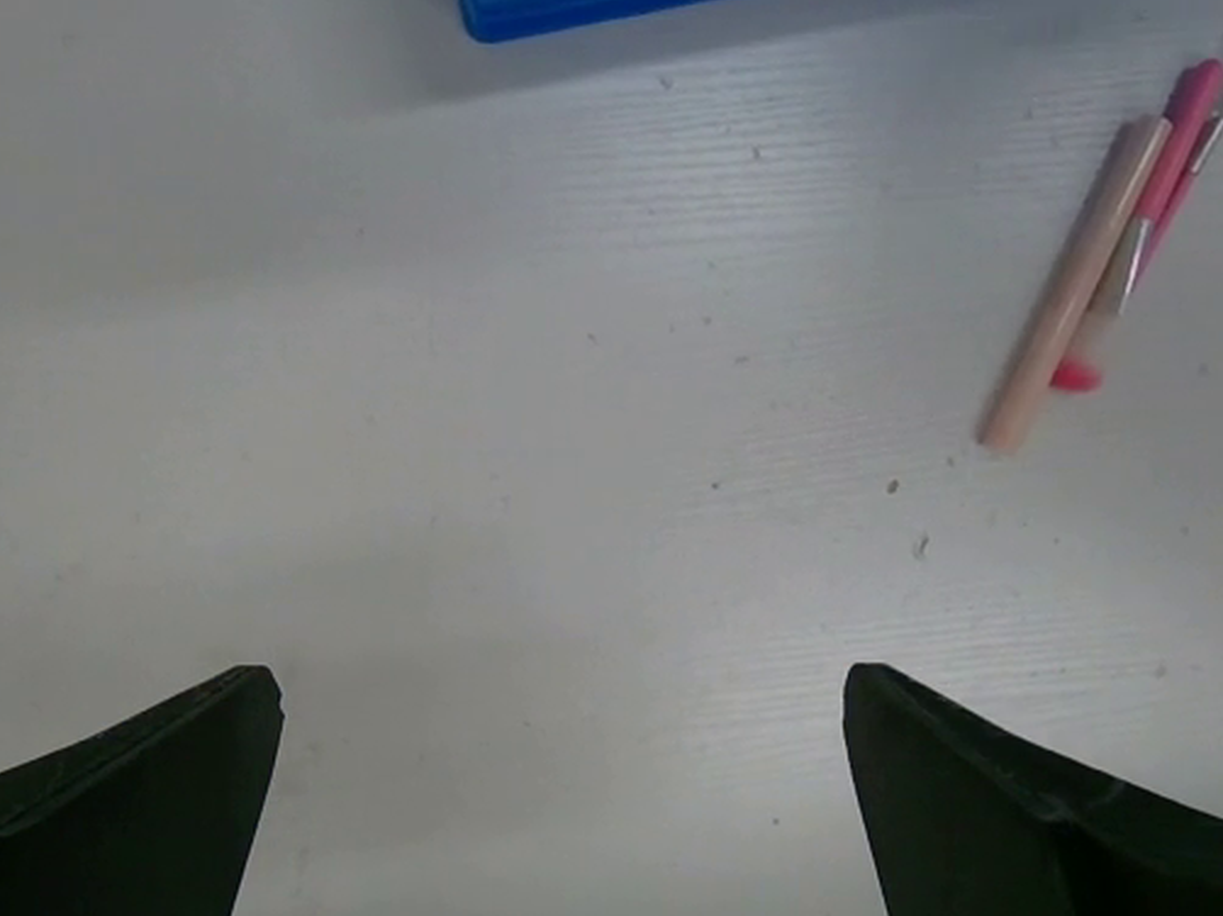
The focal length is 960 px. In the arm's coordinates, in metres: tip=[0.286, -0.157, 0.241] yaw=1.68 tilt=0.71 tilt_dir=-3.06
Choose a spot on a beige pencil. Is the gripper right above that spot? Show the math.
Beige pencil: pixel (1134, 157)
Going straight down, the gripper lands at: (561, 514)
Error right in the picture ≈ 0.212 m
Error up in the picture ≈ 0.132 m
Picture right, in the arm's axes = (cos(yaw), sin(yaw)) = (cos(1.68), sin(1.68)) = (-0.109, 0.994)
Picture up, in the arm's axes = (-sin(yaw), cos(yaw)) = (-0.994, -0.109)
Move = error right × picture right + error up × picture up = 0.212 × (-0.109, 0.994) + 0.132 × (-0.994, -0.109) = (-0.154, 0.196) m
New position = tip + move = (0.286, -0.157) + (-0.154, 0.196) = (0.132, 0.039) m
Length of the move = √((-0.154)² + 0.196²) = 0.249 m
Lined up (within 0.02 m)? 0.249 ≥ 0.02, so no
